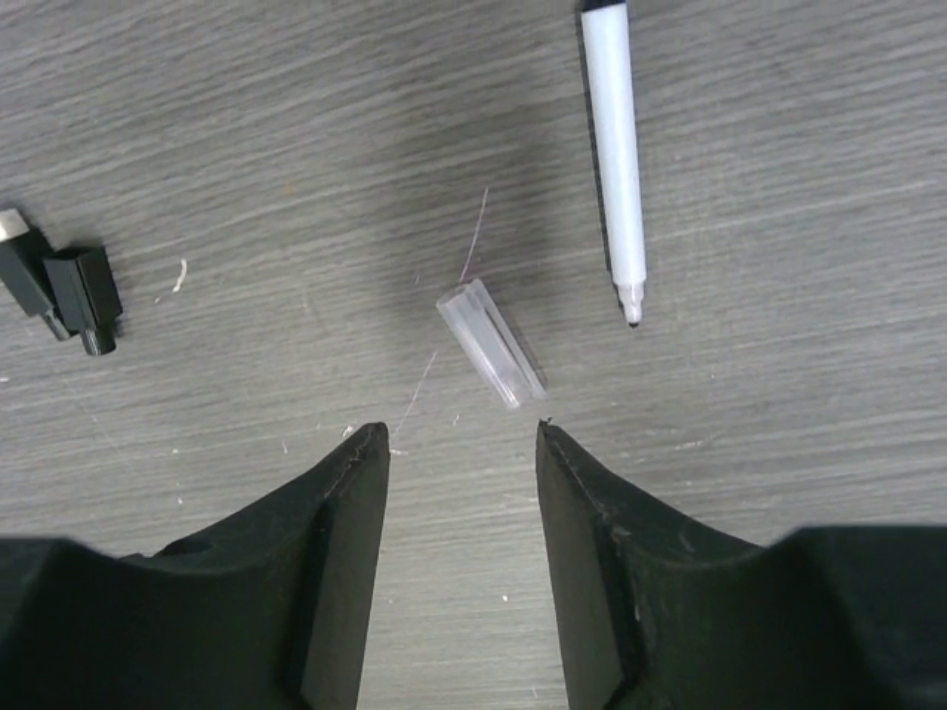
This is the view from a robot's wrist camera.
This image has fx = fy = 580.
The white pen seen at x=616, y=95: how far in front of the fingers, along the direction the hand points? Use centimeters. 5.3 cm
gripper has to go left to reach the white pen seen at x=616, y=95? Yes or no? No
